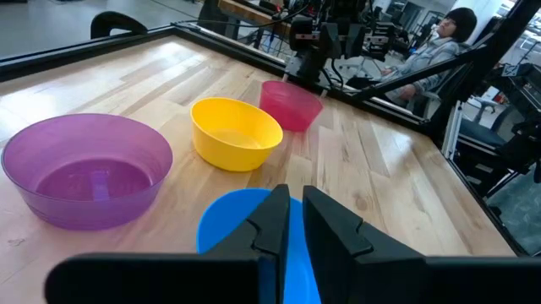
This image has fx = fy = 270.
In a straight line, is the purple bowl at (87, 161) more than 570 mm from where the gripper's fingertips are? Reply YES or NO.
NO

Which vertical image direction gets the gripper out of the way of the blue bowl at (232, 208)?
up

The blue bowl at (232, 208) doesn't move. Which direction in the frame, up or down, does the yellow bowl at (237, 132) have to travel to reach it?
down

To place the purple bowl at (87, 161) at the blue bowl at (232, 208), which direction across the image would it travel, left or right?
right

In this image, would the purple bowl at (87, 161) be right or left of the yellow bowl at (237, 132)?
left

